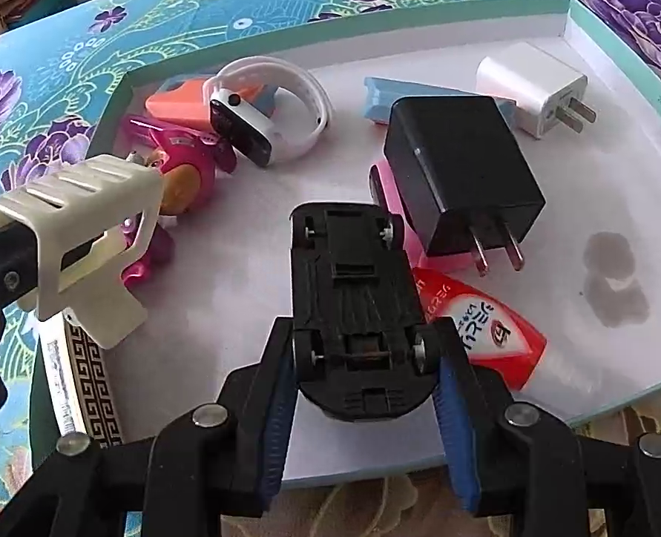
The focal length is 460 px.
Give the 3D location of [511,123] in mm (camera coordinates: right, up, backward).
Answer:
(85, 67, -193)

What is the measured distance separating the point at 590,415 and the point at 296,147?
0.529ft

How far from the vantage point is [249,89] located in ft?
0.702

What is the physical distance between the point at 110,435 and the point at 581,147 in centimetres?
23.8

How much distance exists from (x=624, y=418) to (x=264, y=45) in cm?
25.8

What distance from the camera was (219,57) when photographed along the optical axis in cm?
24.2

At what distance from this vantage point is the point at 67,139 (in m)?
0.264

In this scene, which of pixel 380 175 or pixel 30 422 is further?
pixel 380 175

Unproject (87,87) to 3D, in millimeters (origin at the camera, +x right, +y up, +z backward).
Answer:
(-187, 131, -290)

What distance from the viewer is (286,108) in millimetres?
235

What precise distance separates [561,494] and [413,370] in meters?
0.051

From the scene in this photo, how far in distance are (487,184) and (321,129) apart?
9.4 cm

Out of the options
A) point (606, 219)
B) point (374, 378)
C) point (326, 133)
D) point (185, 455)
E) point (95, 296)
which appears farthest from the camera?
point (326, 133)

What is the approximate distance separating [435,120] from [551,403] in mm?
105

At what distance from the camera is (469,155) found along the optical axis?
13.9cm

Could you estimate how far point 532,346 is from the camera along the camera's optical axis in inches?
5.10

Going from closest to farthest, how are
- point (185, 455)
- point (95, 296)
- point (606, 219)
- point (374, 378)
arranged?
1. point (185, 455)
2. point (374, 378)
3. point (95, 296)
4. point (606, 219)

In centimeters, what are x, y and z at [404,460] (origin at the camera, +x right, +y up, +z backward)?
(2.3, -6.4, -13.8)

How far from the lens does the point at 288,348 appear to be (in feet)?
0.360

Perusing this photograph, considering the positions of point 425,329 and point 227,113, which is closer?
point 425,329

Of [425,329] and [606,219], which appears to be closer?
[425,329]

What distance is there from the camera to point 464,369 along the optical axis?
0.095 metres

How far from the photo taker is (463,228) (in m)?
0.137
